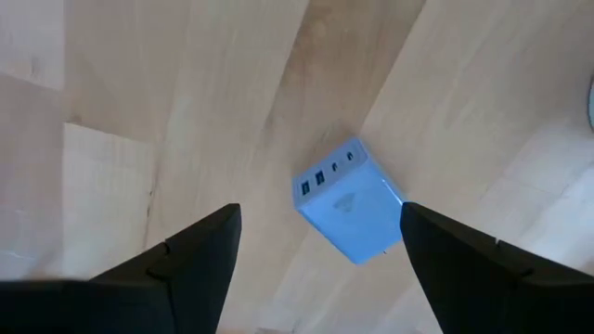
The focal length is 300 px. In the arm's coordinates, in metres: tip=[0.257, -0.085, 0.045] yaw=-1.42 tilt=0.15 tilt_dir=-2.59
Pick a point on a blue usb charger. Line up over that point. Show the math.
Blue usb charger: pixel (350, 201)
Going straight down, the gripper lands at: (308, 146)
Offset right in the picture ≈ 0.019 m
Offset up in the picture ≈ -0.018 m
Picture right, in the arm's axes = (cos(yaw), sin(yaw)) = (cos(-1.42), sin(-1.42)) = (0.150, -0.989)
Picture up, in the arm's axes = (-sin(yaw), cos(yaw)) = (0.989, 0.150)
Move = offset right × picture right + offset up × picture up = 0.019 × (0.150, -0.989) + (-0.018) × (0.989, 0.150) = (-0.015, -0.021) m
Target = tip + move = (0.257, -0.085) + (-0.015, -0.021) = (0.242, -0.106) m
Distance to move = √((-0.015)² + (-0.021)²) = 0.026 m
Already lined up (within 0.02 m)? 0.026 ≥ 0.02, so no
